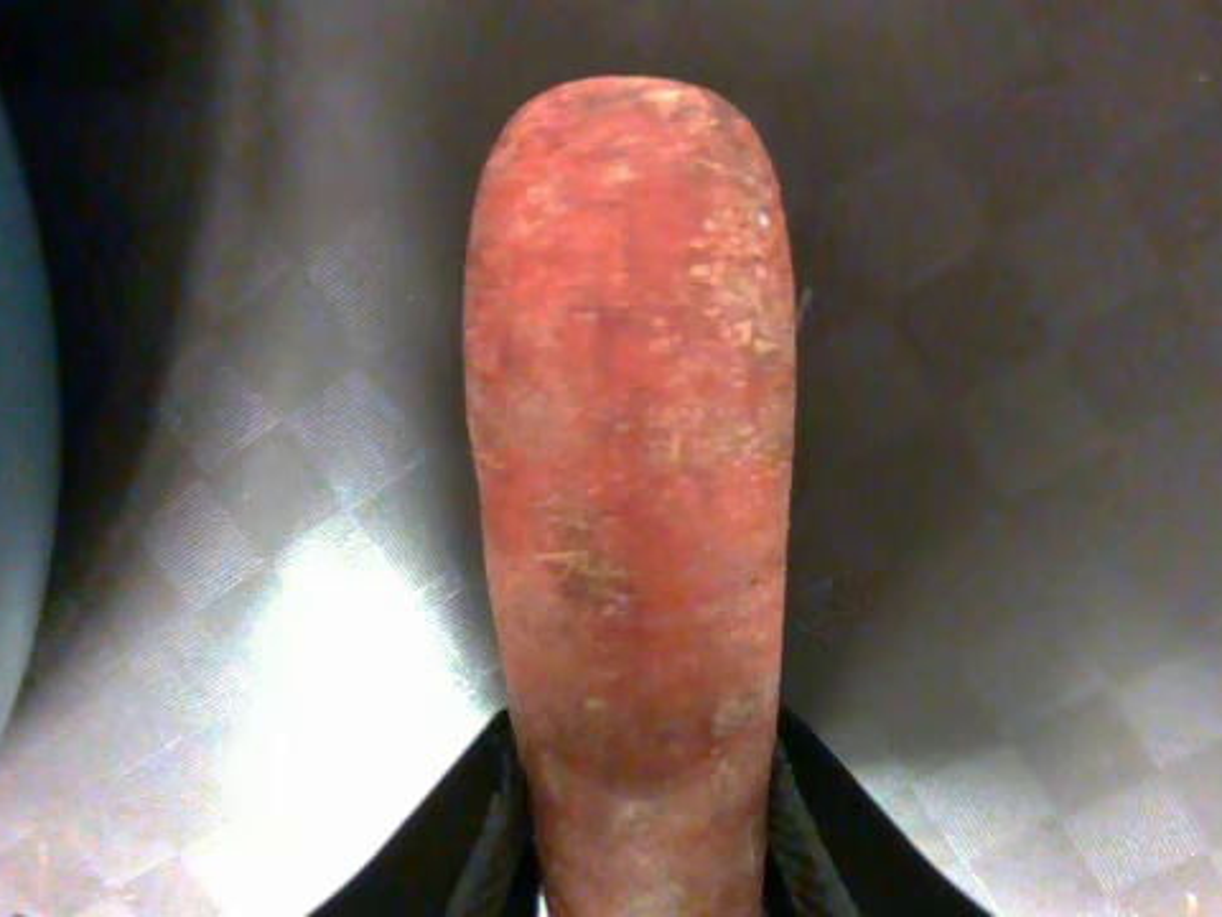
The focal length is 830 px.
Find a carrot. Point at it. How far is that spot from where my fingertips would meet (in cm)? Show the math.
Where the fingertips would meet: pixel (626, 753), depth ~ 9.5 cm
Carrot: pixel (625, 266), depth ~ 6.5 cm
Forward = object depth - fingertip depth = 6.5 - 9.5 = -3.0 cm
Right of the fingertips ~ 0.0 cm
Down from the fingertips ~ -4.9 cm
Straight-line distance = sqrt(forward**2 + right**2 + down**2) = sqrt((-3.0)**2 + 0.0**2 + (-4.9)**2) = 5.7 cm
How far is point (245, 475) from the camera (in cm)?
9.6
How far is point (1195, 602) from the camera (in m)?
0.089
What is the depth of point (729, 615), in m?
0.071
